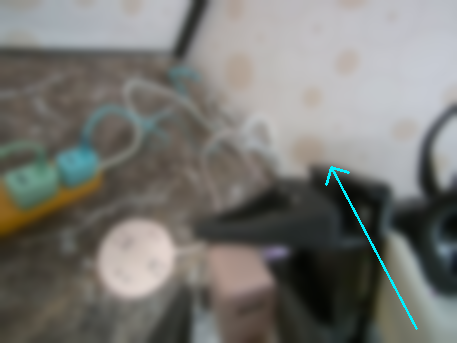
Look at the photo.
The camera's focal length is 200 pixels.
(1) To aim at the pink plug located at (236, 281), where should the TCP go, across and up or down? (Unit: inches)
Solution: 0.1 in right and 0.5 in up in the tool frame.
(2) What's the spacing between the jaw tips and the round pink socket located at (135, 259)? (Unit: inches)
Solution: 9.3 in away.
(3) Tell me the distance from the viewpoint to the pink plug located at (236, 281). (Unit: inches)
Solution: Roughly 3.4 in.
